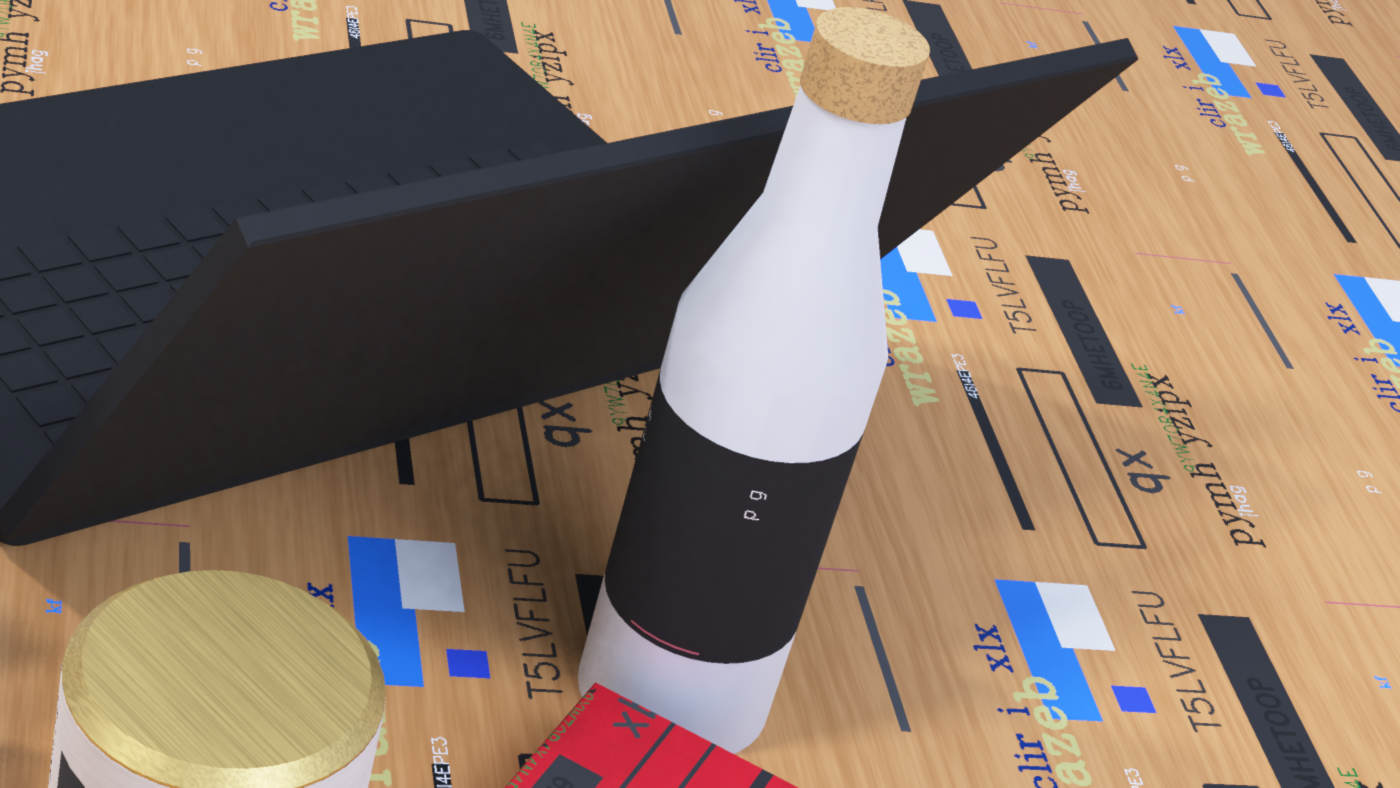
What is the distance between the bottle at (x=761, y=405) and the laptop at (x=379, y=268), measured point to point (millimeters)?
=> Measured in 3D, the distance from the bottle at (x=761, y=405) to the laptop at (x=379, y=268) is 108 mm.
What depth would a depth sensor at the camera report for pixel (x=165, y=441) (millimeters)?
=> From the lens, pixel (x=165, y=441) is about 711 mm away.
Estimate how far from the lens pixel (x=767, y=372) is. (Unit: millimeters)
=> The camera is separated from pixel (x=767, y=372) by 658 mm.
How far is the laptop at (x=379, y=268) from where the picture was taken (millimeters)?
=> The range from the camera to the laptop at (x=379, y=268) is 644 mm.
